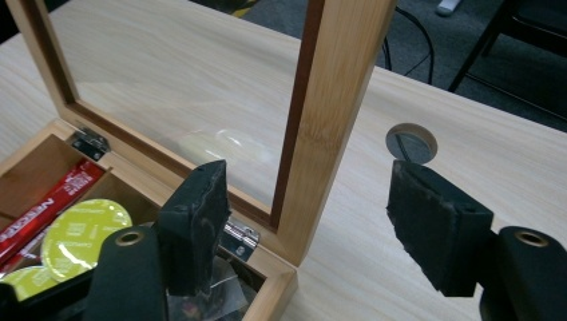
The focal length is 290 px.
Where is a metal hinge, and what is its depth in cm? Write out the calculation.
Pixel: (241, 237)
Edges: (230, 252), (245, 226)
Size in pixels = sqrt((245 - 230)**2 + (252 - 226)**2) = 30 px
Actual size ~ 1.8 cm
Distance from the camera = focal length * actual size / size in pixels = 290 * 1.8 / 30 = 17.4 cm
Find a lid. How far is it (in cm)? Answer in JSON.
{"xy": [190, 83], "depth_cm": 35.0}
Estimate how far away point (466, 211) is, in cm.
6.5
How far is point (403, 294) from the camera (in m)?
0.223
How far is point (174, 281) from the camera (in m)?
0.070
